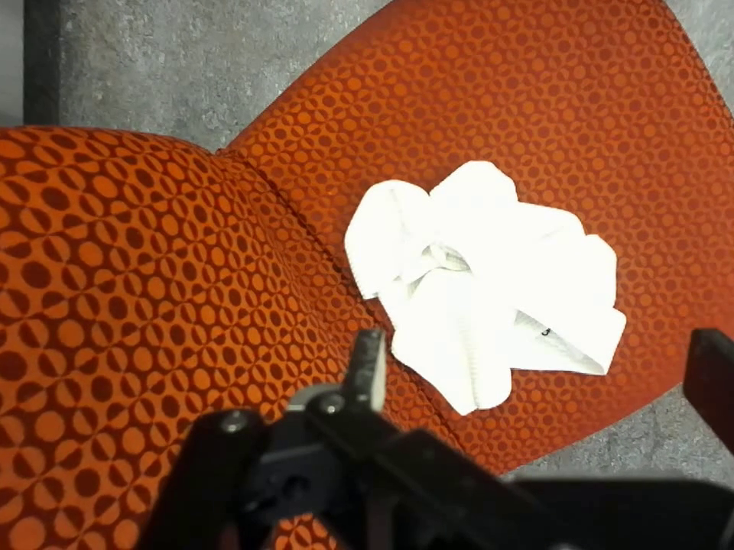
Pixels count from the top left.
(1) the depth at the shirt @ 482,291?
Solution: 55.2 cm.
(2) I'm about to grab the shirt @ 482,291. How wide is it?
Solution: 24.4 cm.
